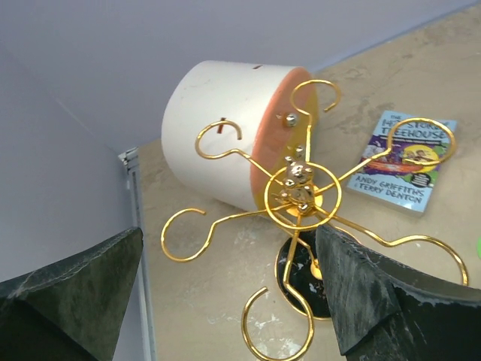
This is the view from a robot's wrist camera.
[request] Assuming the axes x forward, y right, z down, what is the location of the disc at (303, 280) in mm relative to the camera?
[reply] (484, 98, 161)
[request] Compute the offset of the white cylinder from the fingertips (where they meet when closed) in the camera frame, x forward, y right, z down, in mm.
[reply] (243, 11, -143)
